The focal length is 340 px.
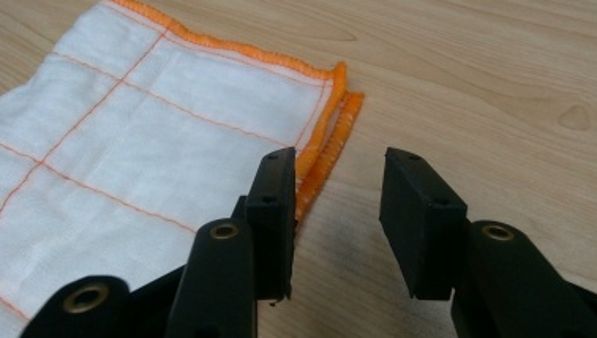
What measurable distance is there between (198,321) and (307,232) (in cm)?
8.0

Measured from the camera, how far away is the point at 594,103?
14.7cm

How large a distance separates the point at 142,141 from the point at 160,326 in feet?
0.313

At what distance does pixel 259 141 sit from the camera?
0.140m

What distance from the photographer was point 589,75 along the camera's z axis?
15.4cm

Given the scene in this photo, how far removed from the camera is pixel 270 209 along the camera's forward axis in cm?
7.3

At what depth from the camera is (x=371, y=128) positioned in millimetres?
148

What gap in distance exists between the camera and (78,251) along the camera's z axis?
0.404ft

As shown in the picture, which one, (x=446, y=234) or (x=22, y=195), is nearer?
(x=446, y=234)

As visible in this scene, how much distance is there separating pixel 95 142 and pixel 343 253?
4.19 inches

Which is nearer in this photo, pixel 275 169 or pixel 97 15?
pixel 275 169

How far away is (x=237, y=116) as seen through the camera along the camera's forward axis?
0.475 feet

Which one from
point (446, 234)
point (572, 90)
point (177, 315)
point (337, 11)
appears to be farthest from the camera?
point (337, 11)

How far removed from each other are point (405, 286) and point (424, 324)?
0.50 inches

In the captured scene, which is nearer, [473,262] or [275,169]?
[473,262]

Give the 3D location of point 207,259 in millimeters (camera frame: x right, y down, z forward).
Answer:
(-16, 16, 62)

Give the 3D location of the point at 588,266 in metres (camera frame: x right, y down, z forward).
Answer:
(0.100, 0.033, 0.116)

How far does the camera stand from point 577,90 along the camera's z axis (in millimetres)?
151

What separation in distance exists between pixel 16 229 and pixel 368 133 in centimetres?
13.9

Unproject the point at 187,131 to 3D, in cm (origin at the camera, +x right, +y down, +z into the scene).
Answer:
(-4.6, -1.6, 14.4)

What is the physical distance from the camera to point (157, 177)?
0.444 feet

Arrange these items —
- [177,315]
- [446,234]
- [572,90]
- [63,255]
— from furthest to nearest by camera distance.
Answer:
1. [572,90]
2. [63,255]
3. [446,234]
4. [177,315]

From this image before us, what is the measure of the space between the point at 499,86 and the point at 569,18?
6.6 cm
